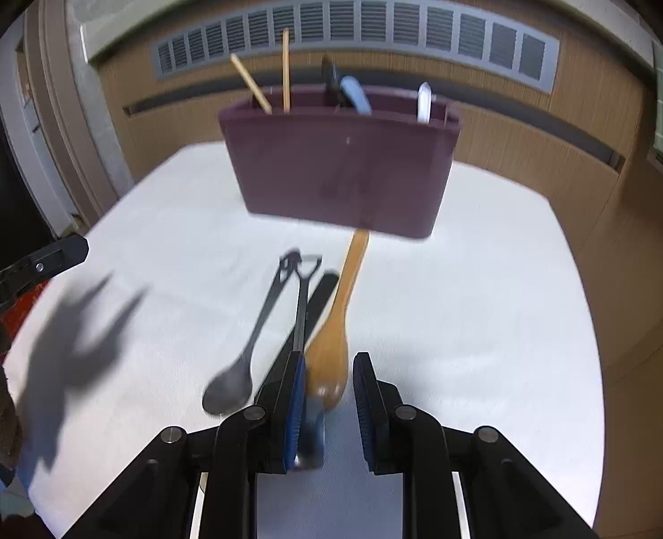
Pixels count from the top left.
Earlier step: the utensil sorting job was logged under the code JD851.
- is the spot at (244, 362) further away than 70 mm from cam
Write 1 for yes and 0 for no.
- 1
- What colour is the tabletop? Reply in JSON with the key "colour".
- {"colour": "white"}
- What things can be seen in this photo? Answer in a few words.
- Utensil bin, wooden spoon, other utensils, table, gripper, wall vent.
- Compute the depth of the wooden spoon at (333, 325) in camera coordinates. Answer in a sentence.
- The range from the camera to the wooden spoon at (333, 325) is 168 mm.
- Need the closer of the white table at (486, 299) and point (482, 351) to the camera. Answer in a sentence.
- Looking at the white table at (486, 299) and point (482, 351), the camera sits closer to point (482, 351).
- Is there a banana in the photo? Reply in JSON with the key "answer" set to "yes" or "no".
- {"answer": "no"}
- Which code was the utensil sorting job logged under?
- The job was logged under the code JD851.
